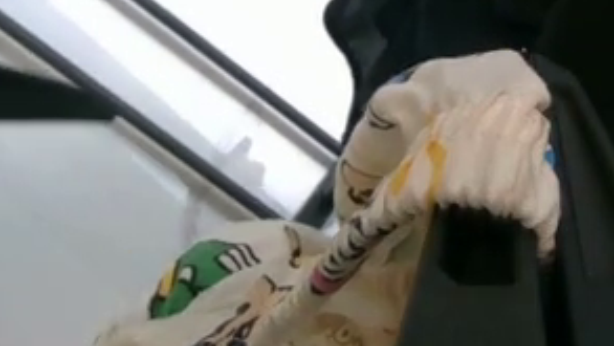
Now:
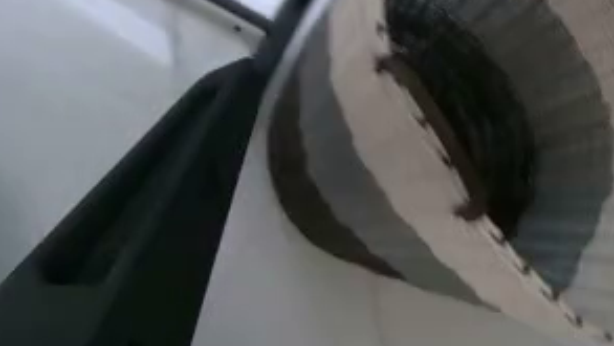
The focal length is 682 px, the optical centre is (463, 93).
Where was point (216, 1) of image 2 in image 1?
[235, 195]
